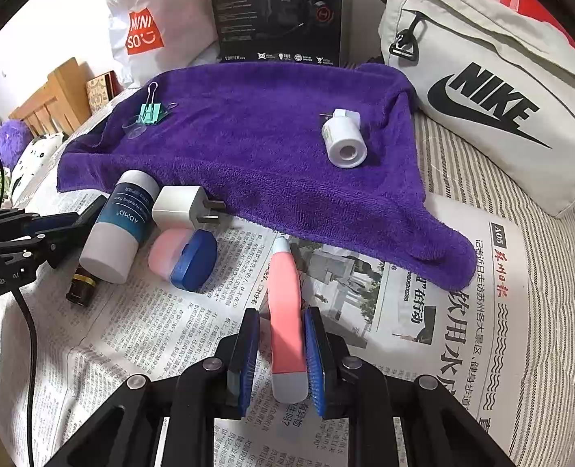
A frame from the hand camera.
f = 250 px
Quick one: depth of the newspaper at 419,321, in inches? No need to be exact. The depth is 5 in.
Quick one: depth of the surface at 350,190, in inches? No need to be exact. The depth is 5 in.
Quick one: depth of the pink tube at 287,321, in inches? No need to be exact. The depth is 4 in.
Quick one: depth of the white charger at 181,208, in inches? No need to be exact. The depth is 5 in.
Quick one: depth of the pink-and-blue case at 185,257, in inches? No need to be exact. The depth is 5 in.
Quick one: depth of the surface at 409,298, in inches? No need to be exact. The depth is 5 in.
